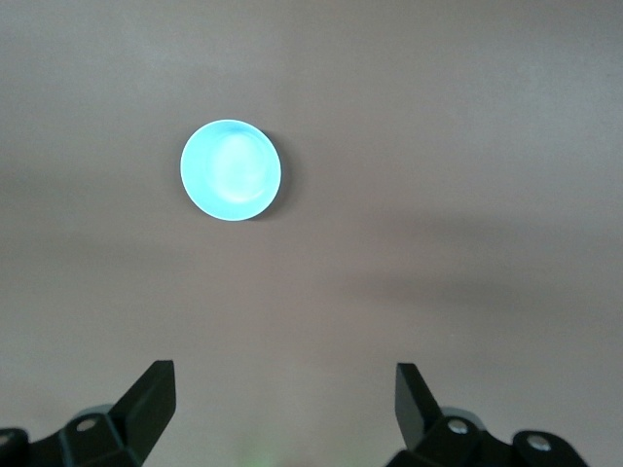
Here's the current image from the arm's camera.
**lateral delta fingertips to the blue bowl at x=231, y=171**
Left by 3.7 in.

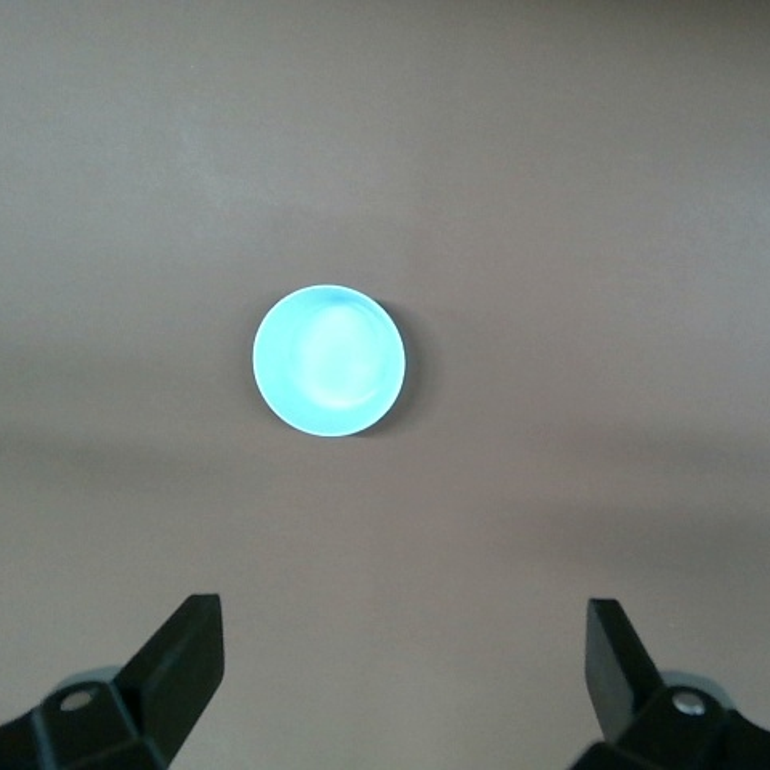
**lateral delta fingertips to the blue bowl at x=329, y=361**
Left by 3.5 in.

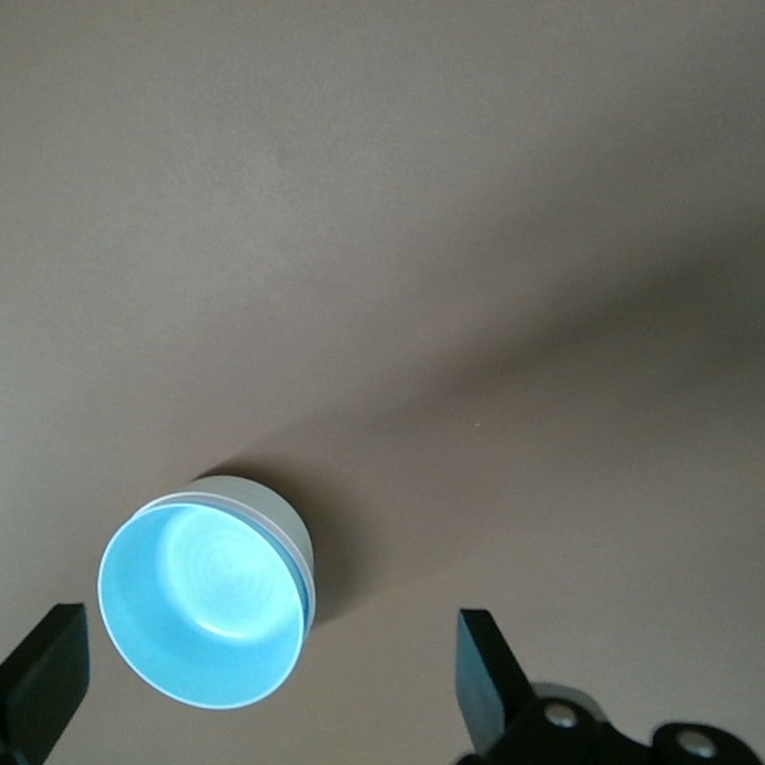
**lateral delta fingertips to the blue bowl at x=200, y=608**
Left by 2.3 in.

